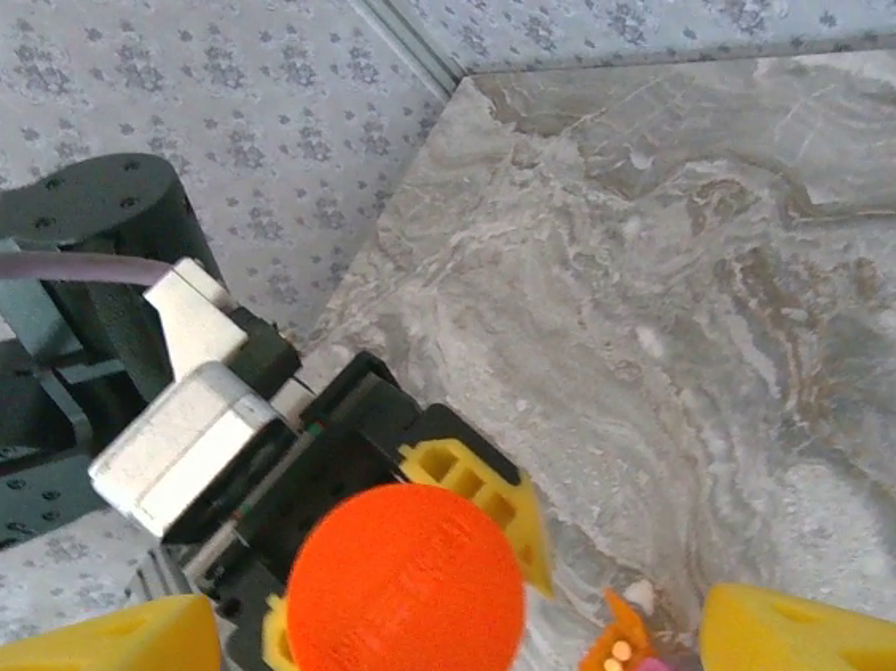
[request] In the camera's image, would moving the round cap at (405, 588) straight to the right head it toward the marble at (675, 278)?
[reply] yes
[request] If image x increased to the left instead, would the x of the marble minus the x of the round cap at (405, 588) be positive or negative?
[reply] negative
[request] Suppose scene points in front of the lens get negative z values. Which object's z is the minimum of the two, the marble or the round cap at (405, 588)?
[reply] the marble
[request] If the camera focused exactly on the round cap at (405, 588), would the marble be blurred because it lies in front of the focus or behind the focus?
[reply] behind the focus
